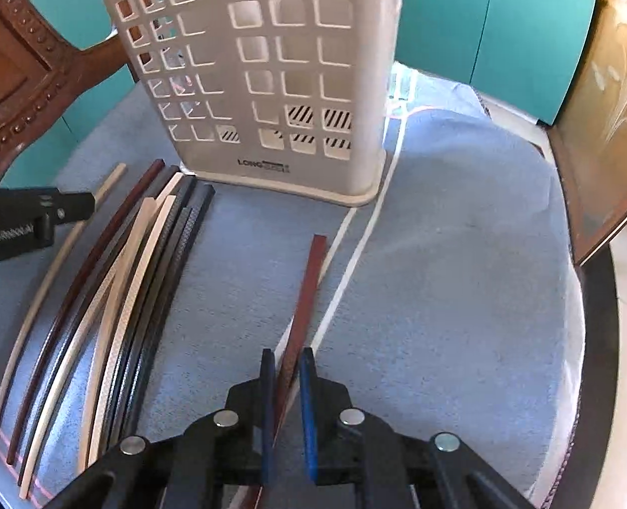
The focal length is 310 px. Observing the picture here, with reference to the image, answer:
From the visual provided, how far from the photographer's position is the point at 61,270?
0.148m

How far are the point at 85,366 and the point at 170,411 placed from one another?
2.22 inches

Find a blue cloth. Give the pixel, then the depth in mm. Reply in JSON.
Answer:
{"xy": [444, 257], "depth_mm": 148}

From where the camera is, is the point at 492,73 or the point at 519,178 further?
the point at 492,73

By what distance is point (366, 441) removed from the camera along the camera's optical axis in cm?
6.7

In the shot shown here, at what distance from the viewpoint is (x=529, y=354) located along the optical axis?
0.391ft

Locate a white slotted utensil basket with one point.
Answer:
[273, 56]

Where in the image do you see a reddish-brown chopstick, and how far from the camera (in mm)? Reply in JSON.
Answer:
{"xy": [306, 285], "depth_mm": 141}

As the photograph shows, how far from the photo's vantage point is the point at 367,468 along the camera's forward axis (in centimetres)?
5.8

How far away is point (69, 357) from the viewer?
118 millimetres

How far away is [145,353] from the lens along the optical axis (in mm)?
121

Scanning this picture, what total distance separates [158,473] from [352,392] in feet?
0.269

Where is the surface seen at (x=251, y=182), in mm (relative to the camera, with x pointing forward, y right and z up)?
(172, -35, 42)

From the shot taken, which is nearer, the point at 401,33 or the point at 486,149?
the point at 486,149

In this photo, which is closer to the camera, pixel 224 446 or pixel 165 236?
pixel 224 446

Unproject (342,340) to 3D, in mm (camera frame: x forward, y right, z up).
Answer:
(129, 13, -37)

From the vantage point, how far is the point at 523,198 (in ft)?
0.519

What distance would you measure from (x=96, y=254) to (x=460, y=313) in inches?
7.93

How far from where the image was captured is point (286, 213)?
16.6cm

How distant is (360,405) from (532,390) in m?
0.089
